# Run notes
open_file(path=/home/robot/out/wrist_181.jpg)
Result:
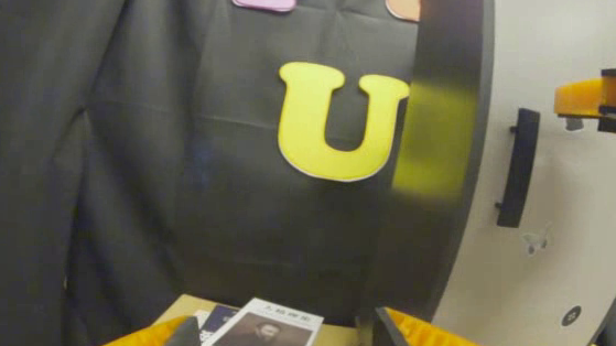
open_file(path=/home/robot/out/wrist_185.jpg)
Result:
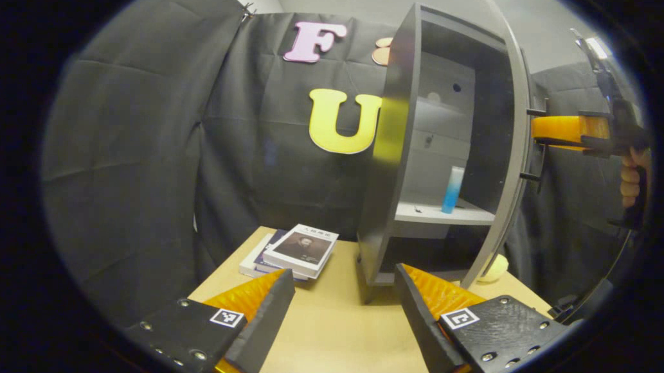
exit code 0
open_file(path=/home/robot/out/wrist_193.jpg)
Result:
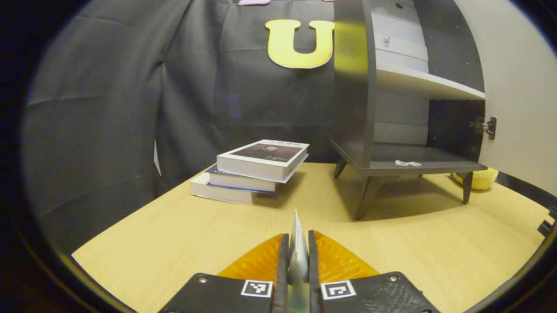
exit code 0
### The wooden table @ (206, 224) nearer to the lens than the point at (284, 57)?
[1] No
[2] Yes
[2]

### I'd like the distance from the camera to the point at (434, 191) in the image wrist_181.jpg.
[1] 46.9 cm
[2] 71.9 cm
[1]

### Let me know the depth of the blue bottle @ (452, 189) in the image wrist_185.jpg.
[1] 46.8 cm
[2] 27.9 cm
[1]

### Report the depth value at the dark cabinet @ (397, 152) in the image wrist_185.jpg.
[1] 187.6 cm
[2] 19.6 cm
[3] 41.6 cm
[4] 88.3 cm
[3]

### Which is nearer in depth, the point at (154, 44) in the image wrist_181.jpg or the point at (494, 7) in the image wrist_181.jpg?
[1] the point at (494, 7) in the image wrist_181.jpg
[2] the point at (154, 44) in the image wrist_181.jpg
[1]

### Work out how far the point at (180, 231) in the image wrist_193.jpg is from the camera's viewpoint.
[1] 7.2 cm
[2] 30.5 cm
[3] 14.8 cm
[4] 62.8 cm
[2]

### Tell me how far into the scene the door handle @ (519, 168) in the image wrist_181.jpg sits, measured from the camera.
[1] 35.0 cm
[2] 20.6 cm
[1]

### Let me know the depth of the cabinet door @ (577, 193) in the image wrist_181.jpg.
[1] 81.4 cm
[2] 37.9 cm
[2]

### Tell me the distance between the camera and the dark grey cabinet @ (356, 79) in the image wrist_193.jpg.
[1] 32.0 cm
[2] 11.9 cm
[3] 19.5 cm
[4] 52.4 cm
[1]

